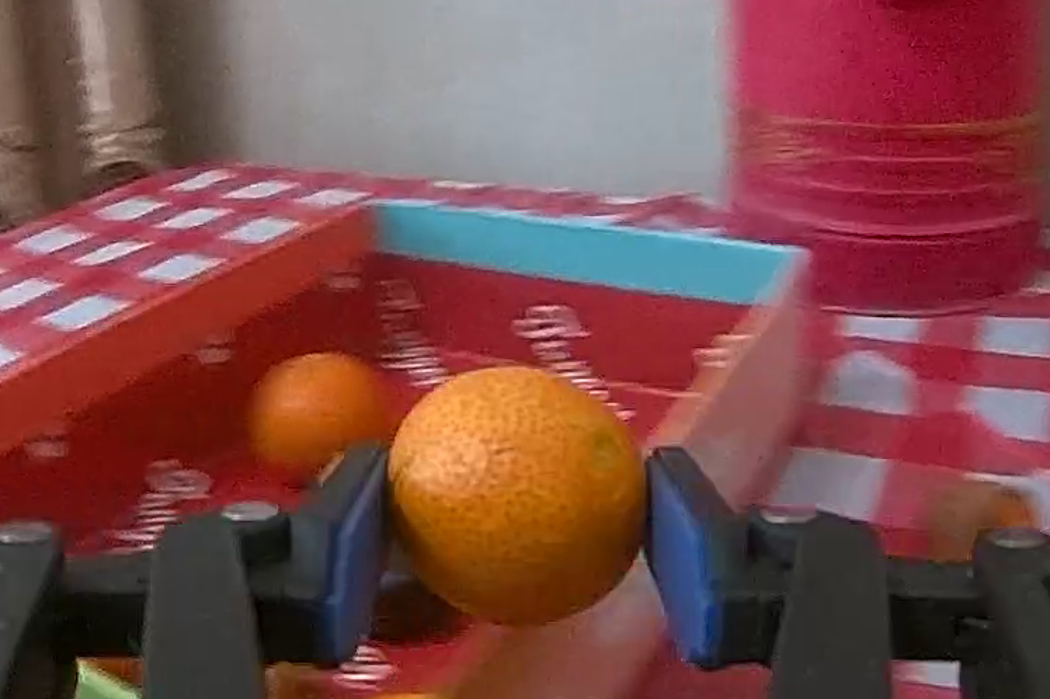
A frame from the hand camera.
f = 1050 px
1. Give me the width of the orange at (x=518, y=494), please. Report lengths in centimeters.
approximately 3.0 cm
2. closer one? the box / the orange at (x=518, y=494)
the orange
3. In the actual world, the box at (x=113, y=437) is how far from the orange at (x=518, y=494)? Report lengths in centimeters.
approximately 21.1 cm
